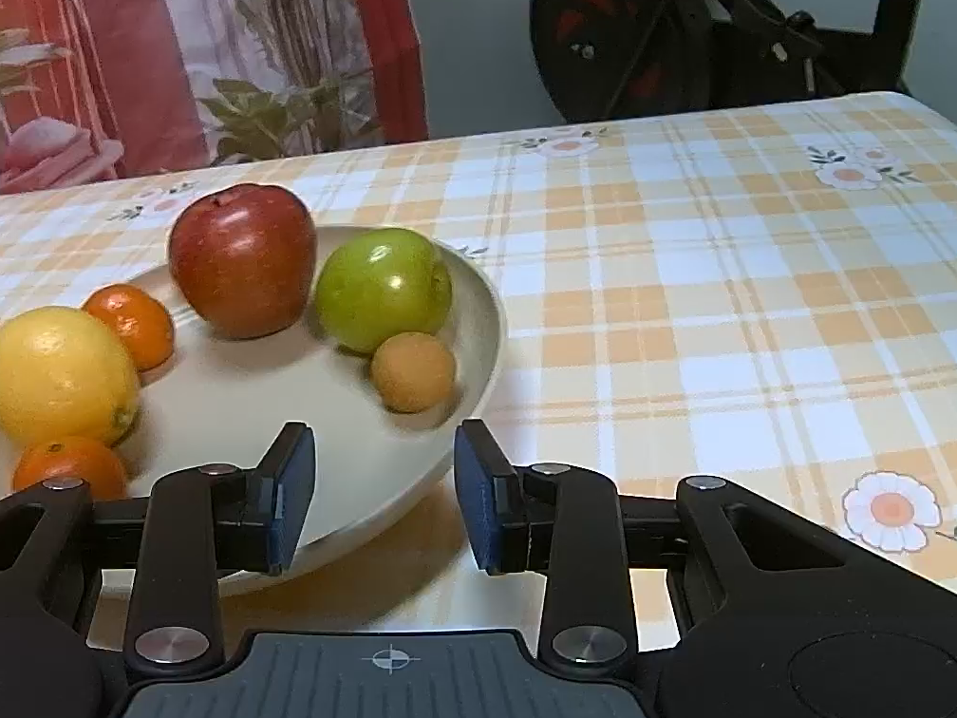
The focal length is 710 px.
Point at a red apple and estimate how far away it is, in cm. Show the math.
Pixel: (242, 260)
Edges: (177, 287), (317, 237)
Apparent size = √((317 − 177)² + (287 − 237)²) = 149 px
Actual size ≈ 5.7 cm
Depth = focal length × actual size ÷ apparent size = 710 × 5.7 ÷ 149 = 27.2 cm
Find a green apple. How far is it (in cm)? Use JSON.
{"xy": [383, 289], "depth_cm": 23.7}
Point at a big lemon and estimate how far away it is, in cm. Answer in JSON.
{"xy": [60, 377], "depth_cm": 21.4}
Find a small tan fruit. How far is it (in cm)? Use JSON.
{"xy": [413, 372], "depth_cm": 21.8}
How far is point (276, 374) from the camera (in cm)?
26.3
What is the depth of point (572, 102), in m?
1.434
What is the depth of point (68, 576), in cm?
7.2
